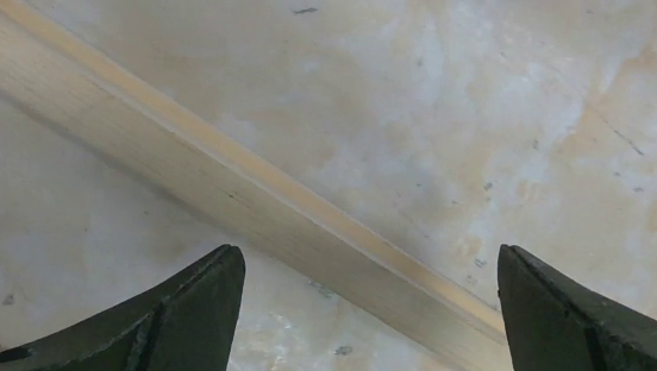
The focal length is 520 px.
> what depth is the spot at (x=573, y=231) at
A. 184 mm
B. 86 mm
A
> Quick one: depth of the spot at (x=651, y=89)?
A. 445 mm
B. 707 mm
C. 280 mm
D. 176 mm
D
> Of the two, the spot at (x=24, y=232) and the spot at (x=174, y=313), which is closest to the camera?
A. the spot at (x=24, y=232)
B. the spot at (x=174, y=313)
B
> Say the depth of the spot at (x=395, y=283).
A. 95 mm
B. 181 mm
B
> Looking at this photo, what's the depth of the spot at (x=608, y=149)?
A. 179 mm
B. 985 mm
C. 316 mm
D. 558 mm
A
